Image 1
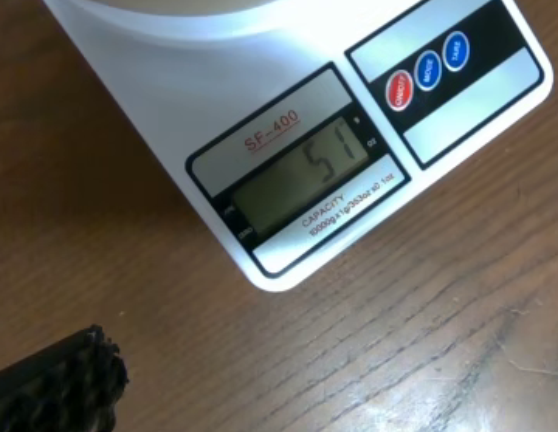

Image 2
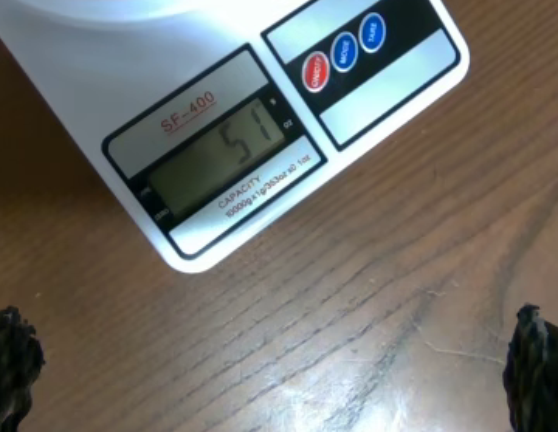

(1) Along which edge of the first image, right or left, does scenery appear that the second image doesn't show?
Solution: Left.
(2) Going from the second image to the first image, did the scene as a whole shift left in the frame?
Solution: No.
